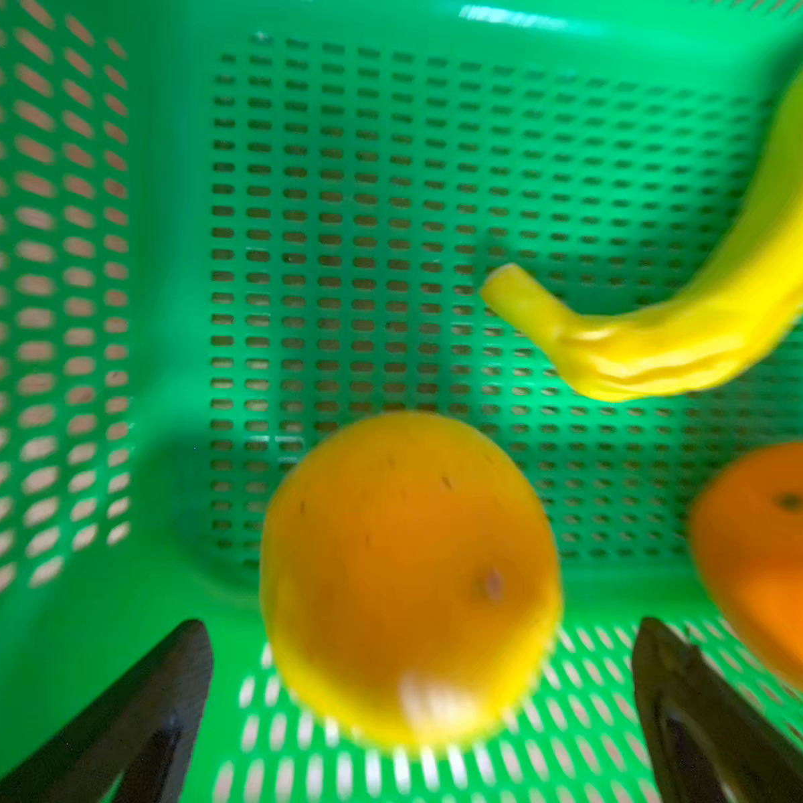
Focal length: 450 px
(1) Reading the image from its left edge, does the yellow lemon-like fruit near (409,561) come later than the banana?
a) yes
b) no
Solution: b)
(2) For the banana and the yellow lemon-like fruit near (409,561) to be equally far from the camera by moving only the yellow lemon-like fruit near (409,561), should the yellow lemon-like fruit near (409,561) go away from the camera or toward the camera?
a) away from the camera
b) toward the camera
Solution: a)
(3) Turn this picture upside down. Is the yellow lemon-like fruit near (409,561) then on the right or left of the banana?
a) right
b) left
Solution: a)
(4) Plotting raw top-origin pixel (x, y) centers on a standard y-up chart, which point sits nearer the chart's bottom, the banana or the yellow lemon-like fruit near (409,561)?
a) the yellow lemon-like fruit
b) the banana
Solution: b)
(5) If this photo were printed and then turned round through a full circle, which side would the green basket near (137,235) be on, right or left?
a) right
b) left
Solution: b)
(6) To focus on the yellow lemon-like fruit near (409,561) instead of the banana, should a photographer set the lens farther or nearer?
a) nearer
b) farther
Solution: a)
